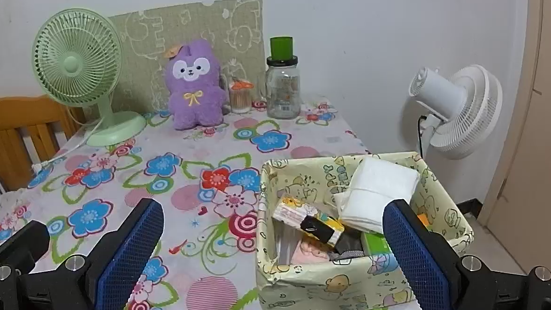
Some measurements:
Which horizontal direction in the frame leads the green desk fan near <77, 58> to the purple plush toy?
Right.

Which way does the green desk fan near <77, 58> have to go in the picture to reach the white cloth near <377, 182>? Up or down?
Down.

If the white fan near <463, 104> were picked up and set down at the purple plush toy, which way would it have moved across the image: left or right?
Left.

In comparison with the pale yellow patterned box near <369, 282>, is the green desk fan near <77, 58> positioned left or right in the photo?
Left.

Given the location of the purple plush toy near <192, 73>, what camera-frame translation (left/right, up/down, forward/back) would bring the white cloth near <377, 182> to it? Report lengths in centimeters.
Left 29.8 cm, then up 18.0 cm, then forward 37.7 cm.

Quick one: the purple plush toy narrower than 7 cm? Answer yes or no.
No.

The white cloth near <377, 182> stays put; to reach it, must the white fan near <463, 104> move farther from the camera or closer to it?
Closer.

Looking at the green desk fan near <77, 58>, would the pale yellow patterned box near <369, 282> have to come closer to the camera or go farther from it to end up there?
Farther.

